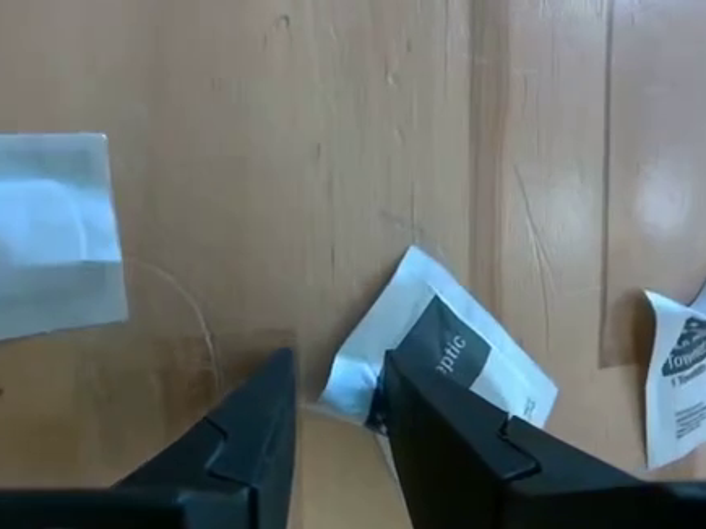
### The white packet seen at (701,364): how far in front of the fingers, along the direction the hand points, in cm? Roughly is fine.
approximately 4 cm

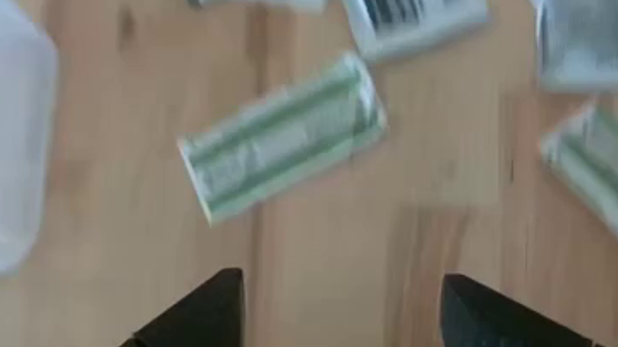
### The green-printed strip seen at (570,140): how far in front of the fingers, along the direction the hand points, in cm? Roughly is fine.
approximately 12 cm

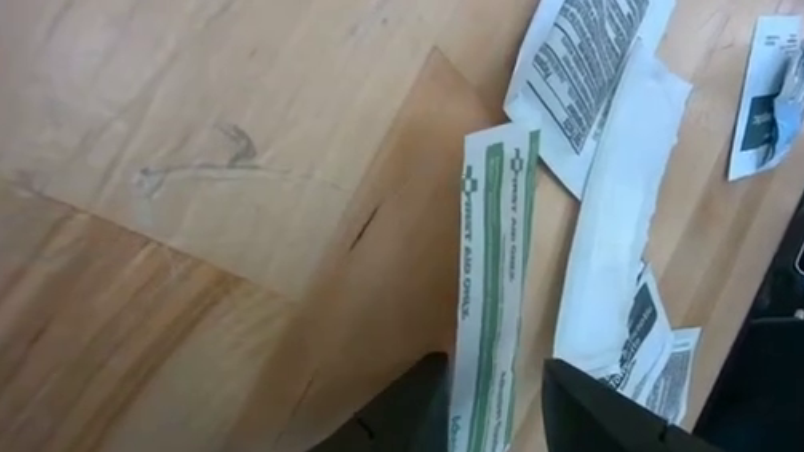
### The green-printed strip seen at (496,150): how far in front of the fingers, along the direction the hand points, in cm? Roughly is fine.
approximately 1 cm

